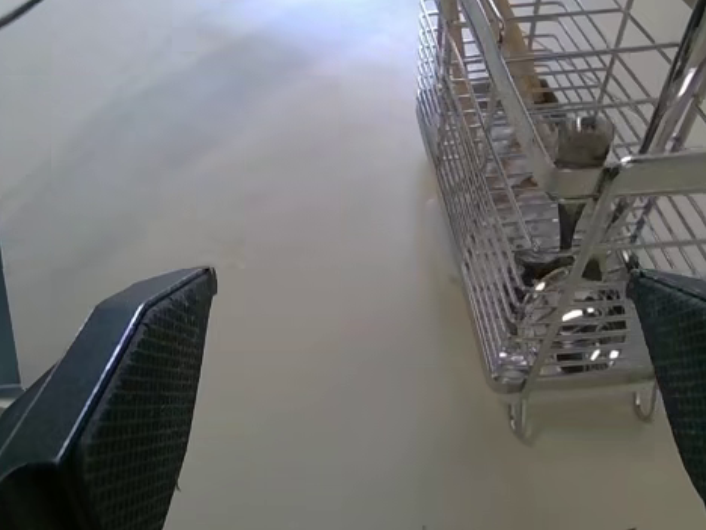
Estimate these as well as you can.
In camera coordinates, pixel [358, 89] has a depth of 16 inches.
The estimated distance from pixel [628, 169] to pixel [382, 320] is 6 inches.
The camera depth at pixel [361, 242] is 13 inches.
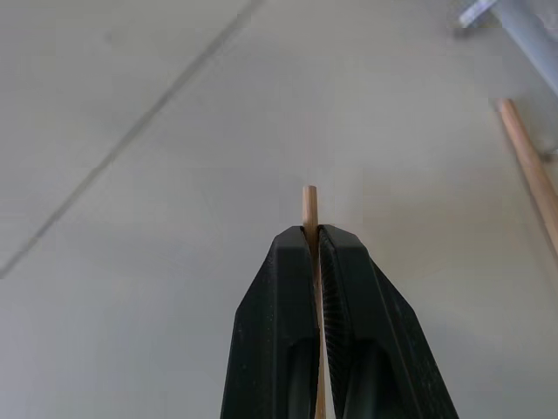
In camera coordinates, the wooden chopsticks seen at [309, 205] have a depth of 4 inches.
The estimated distance from the wooden chopsticks seen at [309, 205] to pixel [460, 14] is 4 inches.
The camera depth at pixel [460, 14] is 5 inches.
